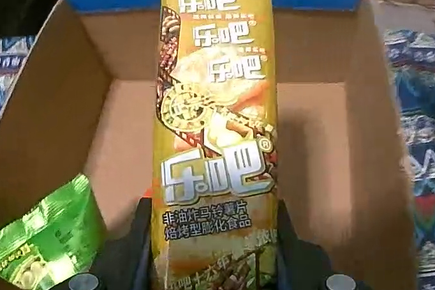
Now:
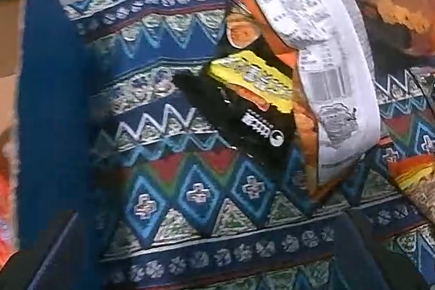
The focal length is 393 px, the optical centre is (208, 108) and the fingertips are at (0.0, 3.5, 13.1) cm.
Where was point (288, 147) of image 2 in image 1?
out of view
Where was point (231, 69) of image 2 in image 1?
out of view
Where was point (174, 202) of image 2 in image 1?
[431, 235]
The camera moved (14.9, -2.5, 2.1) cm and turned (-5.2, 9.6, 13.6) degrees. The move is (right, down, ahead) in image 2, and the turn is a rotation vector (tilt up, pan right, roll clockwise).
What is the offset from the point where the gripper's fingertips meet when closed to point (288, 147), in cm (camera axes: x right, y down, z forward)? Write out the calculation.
In image 1: out of view, so can't triangulate
Depth by eye ≈ 25.3 cm
Right of the camera ≈ 5.3 cm
Down from the camera ≈ 2.6 cm
From the fingertips = (right, down, depth) - fingertips = (5.3, 2.6, 25.3) - (0.0, 3.5, 13.1) = (5.3, -0.9, 12.2) cm
Would the fingertips close on that exact spot? no
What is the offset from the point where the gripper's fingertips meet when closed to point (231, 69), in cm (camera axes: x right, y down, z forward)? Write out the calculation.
In image 1: out of view, so can't triangulate
Depth by eye ≈ 25.6 cm
Right of the camera = (x - centre x) × depth / focal length = (231 - 208) × 25.6 / 393 = 1.5 cm
Down from the camera = (y - centre y) × depth / focal length = (69 - 108) × 25.6 / 393 = -2.5 cm
From the fingertips = (right, down, depth) - fingertips = (1.5, -2.5, 25.6) - (0.0, 3.5, 13.1) = (1.5, -6.0, 12.5) cm
Would the fingertips close on that exact spot? no
